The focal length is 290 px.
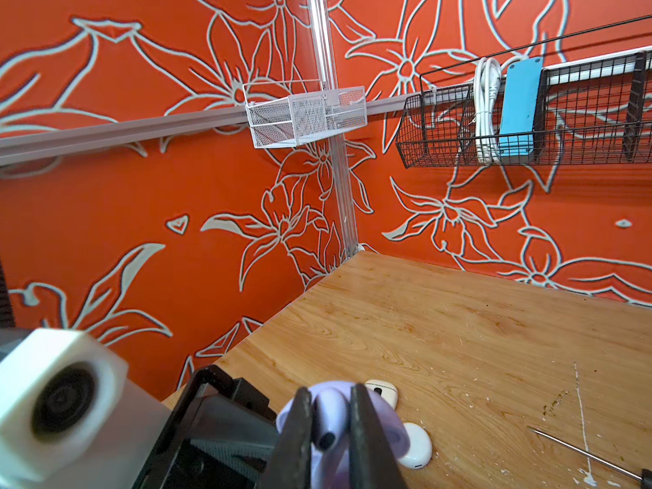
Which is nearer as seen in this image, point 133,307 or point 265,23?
point 133,307

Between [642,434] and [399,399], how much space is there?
28.5cm

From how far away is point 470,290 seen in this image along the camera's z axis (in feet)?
2.143

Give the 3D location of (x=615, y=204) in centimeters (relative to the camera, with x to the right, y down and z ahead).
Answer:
(52.5, -6.8, 52.0)

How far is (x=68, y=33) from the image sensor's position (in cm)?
42.0

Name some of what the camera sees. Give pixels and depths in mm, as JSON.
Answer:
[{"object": "lilac earbud", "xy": [330, 419], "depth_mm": 90}]

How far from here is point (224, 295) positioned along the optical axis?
667 millimetres

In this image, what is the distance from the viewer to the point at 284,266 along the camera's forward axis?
0.789 m

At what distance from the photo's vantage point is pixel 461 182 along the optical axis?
679 millimetres

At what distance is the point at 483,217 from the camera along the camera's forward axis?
0.676 metres

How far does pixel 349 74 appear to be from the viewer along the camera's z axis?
2.488ft

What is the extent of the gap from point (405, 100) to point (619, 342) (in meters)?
0.572

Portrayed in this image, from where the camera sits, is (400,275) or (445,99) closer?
(445,99)

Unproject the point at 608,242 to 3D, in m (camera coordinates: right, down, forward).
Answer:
(0.535, -0.004, 0.546)

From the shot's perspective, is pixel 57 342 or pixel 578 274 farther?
pixel 578 274

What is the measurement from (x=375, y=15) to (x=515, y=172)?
0.457m

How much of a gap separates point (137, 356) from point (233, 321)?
19.3 centimetres

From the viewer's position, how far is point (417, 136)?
0.706 m
